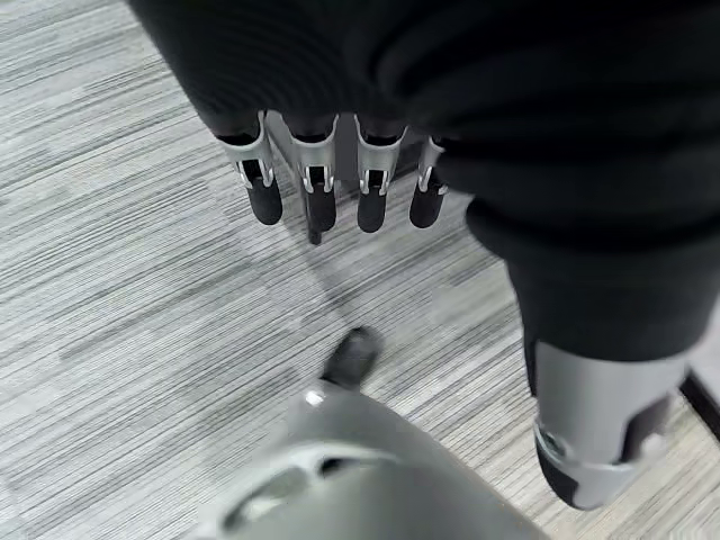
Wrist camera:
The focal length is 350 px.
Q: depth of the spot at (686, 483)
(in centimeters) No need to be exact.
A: 61
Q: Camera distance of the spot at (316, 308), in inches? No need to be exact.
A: 25
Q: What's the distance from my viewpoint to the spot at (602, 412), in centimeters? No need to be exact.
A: 10
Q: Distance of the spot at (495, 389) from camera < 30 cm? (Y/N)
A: N
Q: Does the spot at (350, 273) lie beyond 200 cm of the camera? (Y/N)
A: N
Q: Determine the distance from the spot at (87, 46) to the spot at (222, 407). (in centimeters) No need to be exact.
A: 82
